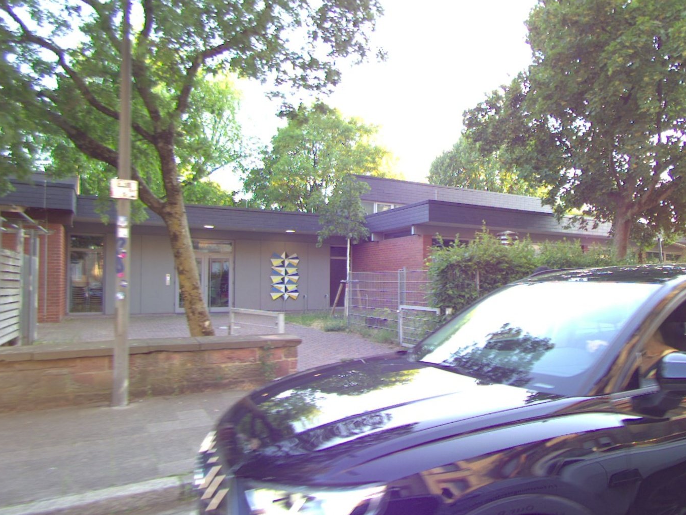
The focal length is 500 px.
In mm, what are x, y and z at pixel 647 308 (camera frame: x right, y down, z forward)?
(1320, 212, 2035)

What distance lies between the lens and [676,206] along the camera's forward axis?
13.1 metres

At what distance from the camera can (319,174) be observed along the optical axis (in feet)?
119

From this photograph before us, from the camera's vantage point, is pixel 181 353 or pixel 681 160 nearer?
pixel 181 353

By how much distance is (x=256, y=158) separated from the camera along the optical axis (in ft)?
133

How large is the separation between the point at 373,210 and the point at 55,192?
399 inches

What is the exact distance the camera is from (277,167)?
38.7 meters

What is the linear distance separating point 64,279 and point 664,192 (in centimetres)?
1909

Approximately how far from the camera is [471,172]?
236ft

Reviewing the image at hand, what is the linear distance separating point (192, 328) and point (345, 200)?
776 centimetres

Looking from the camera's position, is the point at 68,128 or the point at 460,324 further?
the point at 68,128

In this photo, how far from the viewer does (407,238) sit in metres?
17.5

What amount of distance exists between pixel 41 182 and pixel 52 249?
1891 mm

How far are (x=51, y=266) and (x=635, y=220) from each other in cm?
1771

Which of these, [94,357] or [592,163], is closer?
[94,357]

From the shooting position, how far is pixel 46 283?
15.2 meters

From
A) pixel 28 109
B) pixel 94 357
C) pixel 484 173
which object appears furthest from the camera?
pixel 484 173

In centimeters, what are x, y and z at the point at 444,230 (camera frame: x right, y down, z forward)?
(366, -95, 1760)

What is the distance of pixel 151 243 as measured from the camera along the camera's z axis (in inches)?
732

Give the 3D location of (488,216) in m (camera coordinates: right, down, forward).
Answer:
(5.14, -1.39, 17.15)

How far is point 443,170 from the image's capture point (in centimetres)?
6405

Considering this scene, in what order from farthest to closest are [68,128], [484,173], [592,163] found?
1. [484,173]
2. [592,163]
3. [68,128]

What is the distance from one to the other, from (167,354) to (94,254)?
51.4ft
